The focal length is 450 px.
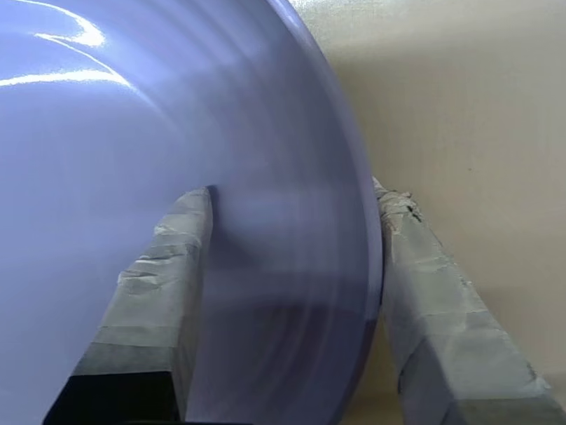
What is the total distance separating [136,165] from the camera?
16.6 centimetres

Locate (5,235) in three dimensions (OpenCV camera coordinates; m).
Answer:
(-0.108, 0.009, 0.170)

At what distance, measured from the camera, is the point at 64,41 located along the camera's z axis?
0.531ft

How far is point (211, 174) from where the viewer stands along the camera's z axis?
0.519ft

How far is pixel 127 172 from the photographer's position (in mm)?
166

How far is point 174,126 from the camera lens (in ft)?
0.529

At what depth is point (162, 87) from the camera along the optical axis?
160mm

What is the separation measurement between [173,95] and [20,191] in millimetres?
71

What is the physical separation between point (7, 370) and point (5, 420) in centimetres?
1.9

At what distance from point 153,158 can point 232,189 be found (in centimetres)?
3.5

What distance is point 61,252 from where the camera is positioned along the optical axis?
0.167 metres

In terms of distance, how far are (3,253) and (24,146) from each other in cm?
4.2

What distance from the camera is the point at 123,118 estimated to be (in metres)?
0.165

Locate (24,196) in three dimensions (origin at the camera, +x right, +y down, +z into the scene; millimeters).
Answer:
(-99, -6, 168)

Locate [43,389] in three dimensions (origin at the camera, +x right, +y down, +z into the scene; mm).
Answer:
(-94, 69, 170)

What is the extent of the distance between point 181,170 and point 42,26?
0.234 ft

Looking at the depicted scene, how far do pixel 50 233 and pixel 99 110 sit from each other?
5.0 centimetres

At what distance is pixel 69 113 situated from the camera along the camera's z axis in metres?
0.167
